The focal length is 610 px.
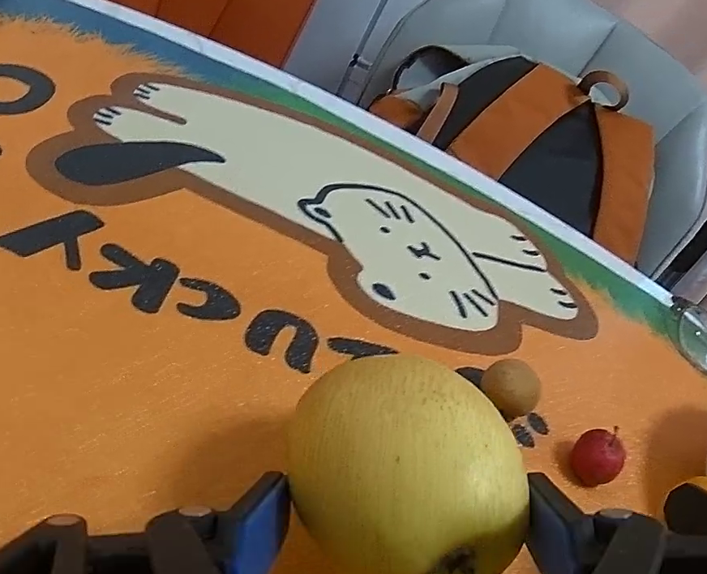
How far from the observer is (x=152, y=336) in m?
0.22

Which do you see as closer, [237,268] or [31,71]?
[237,268]

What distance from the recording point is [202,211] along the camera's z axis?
0.944 ft

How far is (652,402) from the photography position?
33.1 centimetres

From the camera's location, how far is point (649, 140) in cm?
67.4

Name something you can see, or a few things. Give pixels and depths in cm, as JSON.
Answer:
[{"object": "large smooth yellow pear", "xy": [405, 480], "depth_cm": 11.8}]

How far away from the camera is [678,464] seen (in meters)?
0.30

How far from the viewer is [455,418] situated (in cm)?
12.7

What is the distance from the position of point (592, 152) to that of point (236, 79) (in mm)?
451

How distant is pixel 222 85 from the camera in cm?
39.9

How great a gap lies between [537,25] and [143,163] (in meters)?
0.65

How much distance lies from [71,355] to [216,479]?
6.9 centimetres

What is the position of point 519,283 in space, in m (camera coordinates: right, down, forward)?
(0.102, -0.003, 0.365)

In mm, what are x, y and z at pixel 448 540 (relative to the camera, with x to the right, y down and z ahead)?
(19, 51, 114)

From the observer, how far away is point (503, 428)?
134 millimetres

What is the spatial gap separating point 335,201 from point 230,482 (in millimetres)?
193

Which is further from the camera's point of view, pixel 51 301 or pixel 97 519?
pixel 51 301

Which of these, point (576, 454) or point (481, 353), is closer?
point (576, 454)
